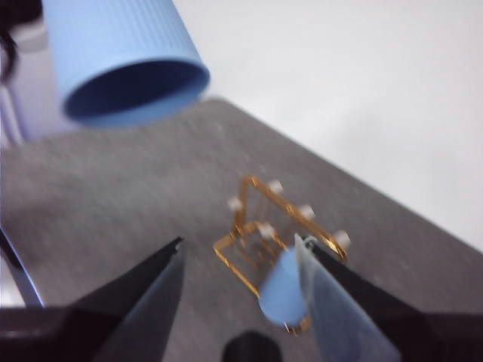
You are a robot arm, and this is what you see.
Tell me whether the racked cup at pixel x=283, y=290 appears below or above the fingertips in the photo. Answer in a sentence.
The racked cup at pixel x=283, y=290 appears below the fingertips in the photo.

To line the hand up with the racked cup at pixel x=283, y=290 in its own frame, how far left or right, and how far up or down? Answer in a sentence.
It's 5.4 centimeters right and 26.3 centimeters down.

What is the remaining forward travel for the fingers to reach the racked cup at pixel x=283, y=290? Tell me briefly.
29.5 centimeters from the fingertips.

